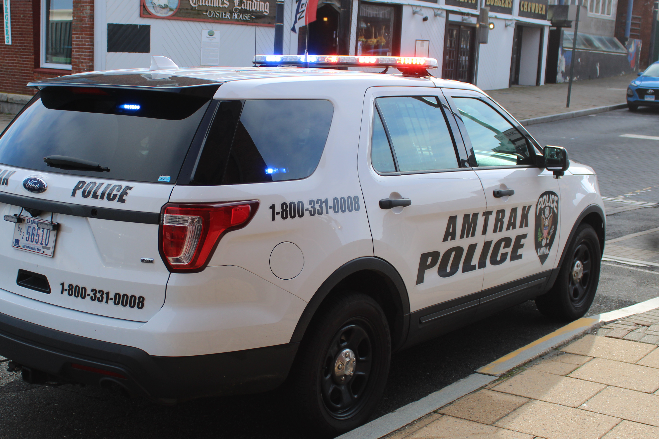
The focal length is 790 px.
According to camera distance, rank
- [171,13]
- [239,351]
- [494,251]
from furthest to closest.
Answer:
[171,13] → [494,251] → [239,351]

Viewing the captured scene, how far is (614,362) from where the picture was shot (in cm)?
495

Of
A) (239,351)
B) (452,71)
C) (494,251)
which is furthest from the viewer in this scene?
(452,71)

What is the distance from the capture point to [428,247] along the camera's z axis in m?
4.39

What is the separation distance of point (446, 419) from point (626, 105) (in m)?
25.9

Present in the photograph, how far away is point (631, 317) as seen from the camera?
19.6ft

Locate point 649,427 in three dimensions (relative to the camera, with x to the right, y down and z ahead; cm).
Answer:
(157, 102, 397)

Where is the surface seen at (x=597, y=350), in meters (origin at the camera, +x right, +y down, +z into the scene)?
(1.72, 0.84, 5.20)

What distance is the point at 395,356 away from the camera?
209 inches

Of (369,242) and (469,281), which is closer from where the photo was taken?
(369,242)

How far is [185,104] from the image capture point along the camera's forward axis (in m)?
3.41

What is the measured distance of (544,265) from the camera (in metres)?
5.54

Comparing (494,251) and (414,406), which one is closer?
(414,406)

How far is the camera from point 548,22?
3426 cm

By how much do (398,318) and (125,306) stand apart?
159 cm

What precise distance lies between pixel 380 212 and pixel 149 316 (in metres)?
1.36

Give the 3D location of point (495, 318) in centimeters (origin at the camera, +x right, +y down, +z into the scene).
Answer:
(129, 78, 624)

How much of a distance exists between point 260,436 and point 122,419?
0.74m

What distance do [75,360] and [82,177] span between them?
80 cm

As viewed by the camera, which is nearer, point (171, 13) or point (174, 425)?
point (174, 425)

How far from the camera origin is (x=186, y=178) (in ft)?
10.6

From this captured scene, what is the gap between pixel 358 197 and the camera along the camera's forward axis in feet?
12.8

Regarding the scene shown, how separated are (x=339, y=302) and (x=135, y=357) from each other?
1.05 metres
